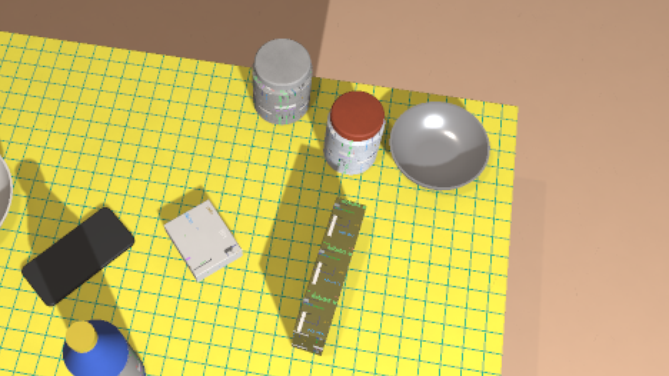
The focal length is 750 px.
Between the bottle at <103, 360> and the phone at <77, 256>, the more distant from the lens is the phone.
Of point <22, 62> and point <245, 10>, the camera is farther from point <245, 10>.
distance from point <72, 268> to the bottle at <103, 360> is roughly 241 millimetres
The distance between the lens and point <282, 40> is 1030 millimetres.
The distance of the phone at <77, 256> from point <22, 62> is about 337 millimetres.
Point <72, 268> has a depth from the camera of 967 millimetres.
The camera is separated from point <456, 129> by 1094 millimetres.
